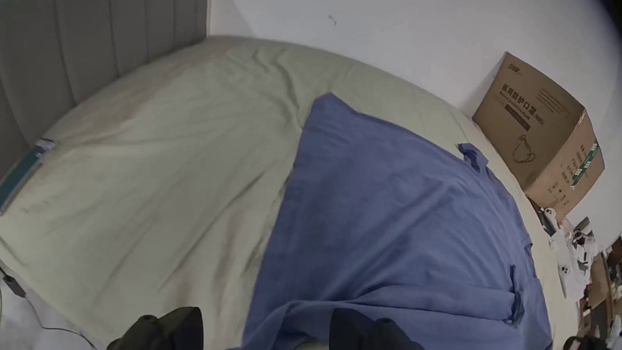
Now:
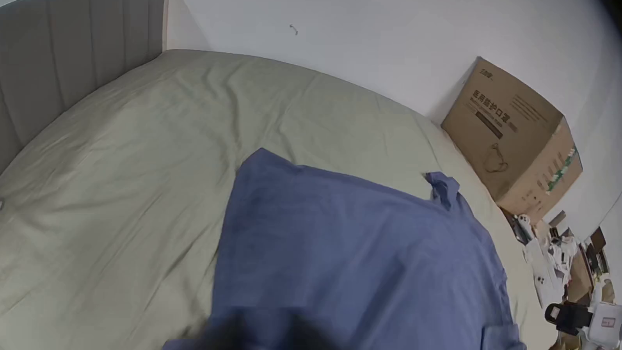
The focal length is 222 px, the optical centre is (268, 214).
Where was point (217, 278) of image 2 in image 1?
[291, 197]
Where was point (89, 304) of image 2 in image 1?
[157, 216]
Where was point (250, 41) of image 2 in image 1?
[291, 30]
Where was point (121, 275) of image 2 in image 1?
[195, 191]
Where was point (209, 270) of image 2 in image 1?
[283, 191]
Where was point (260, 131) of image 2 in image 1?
[314, 98]
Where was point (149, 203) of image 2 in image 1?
[221, 139]
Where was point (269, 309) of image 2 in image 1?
[342, 224]
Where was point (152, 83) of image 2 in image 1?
[204, 58]
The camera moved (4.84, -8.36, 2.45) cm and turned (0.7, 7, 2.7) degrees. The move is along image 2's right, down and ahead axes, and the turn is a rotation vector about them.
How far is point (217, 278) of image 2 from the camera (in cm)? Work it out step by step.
Match in image 1: (291, 197)
Lens distortion: small
Corrected for the turn = (291, 197) rotated by (-0.7, -7, -2.7) degrees = (263, 199)
Disparity in y = 199 − 278 = -79 px
Pixels from centre = 199 − 214 = -15 px
Depth = (focal length × move down − pixels from centre × move ahead) / disparity = (222 × (-8.36) − (-15) × 2.45) / (-79) = (-1855.92 − (-36.75)) / (-79) = -1819.17 / (-79) = 23.0 cm
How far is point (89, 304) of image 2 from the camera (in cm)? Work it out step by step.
Match in image 1: (157, 216)
Lens distortion: too large to triangulate
Depth by eye ≈ 16.9 cm
